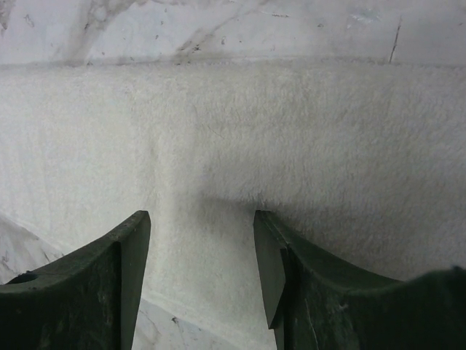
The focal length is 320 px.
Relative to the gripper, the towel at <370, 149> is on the right.
